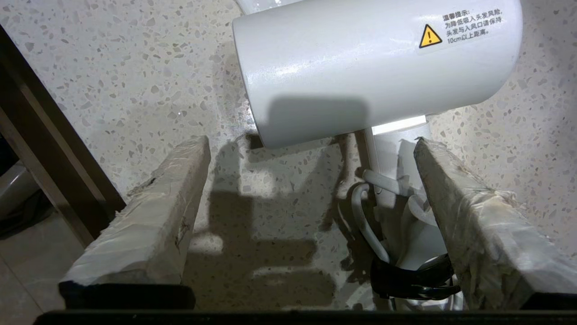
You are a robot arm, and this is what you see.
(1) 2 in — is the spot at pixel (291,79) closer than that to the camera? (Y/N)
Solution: N.
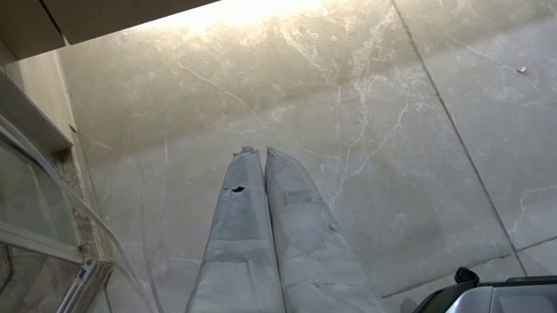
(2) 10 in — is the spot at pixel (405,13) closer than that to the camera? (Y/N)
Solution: N.
